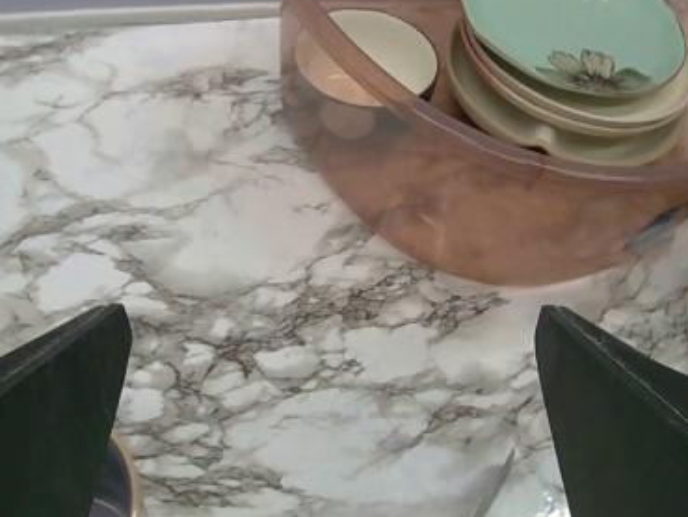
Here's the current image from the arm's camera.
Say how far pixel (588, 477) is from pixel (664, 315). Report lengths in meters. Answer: 0.464 meters.
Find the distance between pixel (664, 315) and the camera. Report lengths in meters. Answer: 0.536 meters.
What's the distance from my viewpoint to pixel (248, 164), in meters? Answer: 0.555 meters.
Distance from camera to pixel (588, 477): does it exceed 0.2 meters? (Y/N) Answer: N.
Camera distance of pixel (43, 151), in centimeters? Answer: 53.3 centimeters.
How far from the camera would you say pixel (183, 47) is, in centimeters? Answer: 61.9 centimeters.
